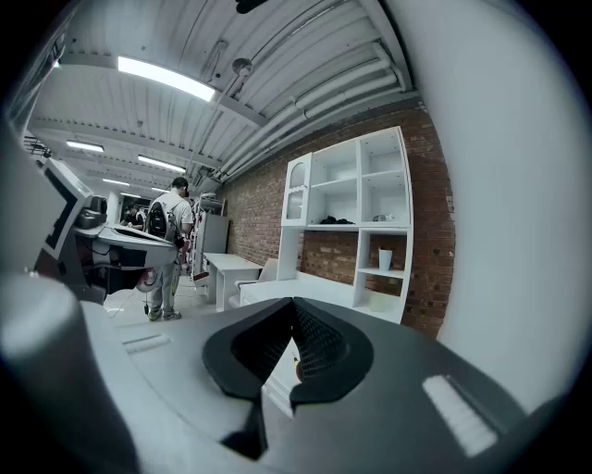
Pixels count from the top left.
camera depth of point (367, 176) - 2.6 feet.
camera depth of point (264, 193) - 7.3 feet.
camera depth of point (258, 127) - 5.9 feet.
